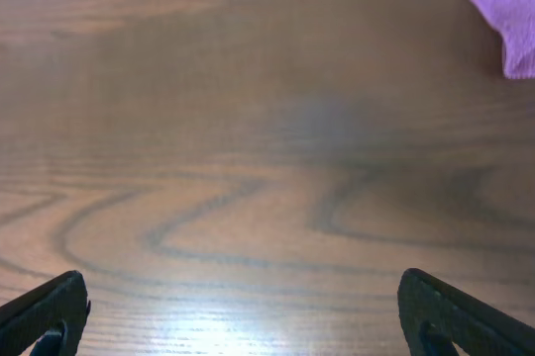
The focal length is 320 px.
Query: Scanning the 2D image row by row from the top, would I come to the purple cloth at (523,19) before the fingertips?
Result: Yes.
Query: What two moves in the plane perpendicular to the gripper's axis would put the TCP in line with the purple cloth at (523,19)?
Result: 19.2 cm to the right; 7.9 cm up.
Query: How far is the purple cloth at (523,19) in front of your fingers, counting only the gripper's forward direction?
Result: 17.1 cm.
